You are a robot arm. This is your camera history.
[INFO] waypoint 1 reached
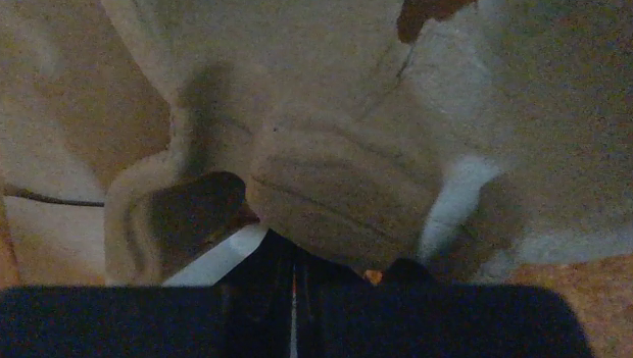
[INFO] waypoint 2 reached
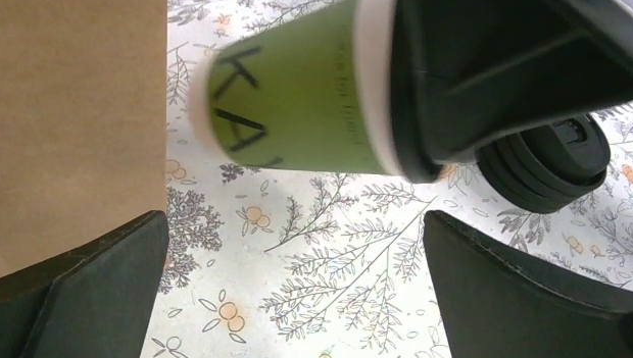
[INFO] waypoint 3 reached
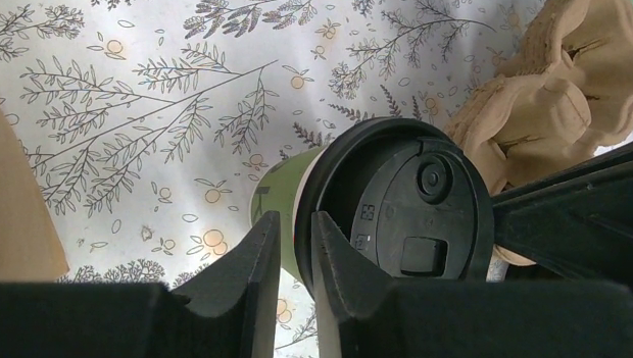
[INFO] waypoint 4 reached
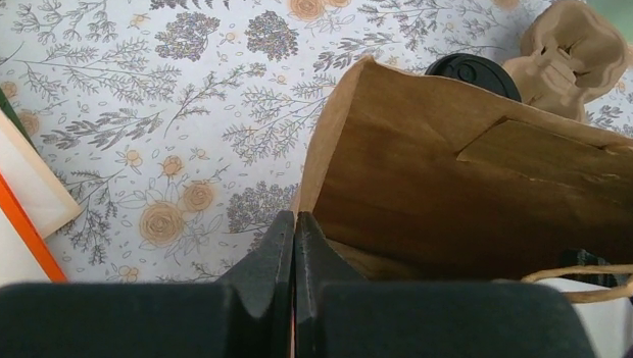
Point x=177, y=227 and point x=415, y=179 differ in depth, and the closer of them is point x=415, y=179.
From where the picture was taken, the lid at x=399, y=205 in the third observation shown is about 15.8 cm away.
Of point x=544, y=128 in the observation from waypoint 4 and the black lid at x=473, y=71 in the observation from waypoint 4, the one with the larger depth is the black lid at x=473, y=71 in the observation from waypoint 4.
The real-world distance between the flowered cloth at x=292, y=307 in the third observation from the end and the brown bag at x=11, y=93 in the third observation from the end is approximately 18.7 cm.
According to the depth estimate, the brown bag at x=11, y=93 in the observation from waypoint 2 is 9.7 cm from the camera.
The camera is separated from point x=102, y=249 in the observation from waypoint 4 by 38.7 cm.
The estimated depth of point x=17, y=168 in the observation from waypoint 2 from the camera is 11.9 cm.
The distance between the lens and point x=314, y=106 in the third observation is 28.1 cm.
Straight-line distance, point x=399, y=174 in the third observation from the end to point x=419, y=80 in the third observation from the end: 5.0 cm.
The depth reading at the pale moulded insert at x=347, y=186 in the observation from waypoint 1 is 8.3 cm.
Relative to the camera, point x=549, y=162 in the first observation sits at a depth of 7.5 cm.
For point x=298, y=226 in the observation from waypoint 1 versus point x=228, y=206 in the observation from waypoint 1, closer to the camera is point x=298, y=226 in the observation from waypoint 1.
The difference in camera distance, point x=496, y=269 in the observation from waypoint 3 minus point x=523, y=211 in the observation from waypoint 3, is 17.4 cm.
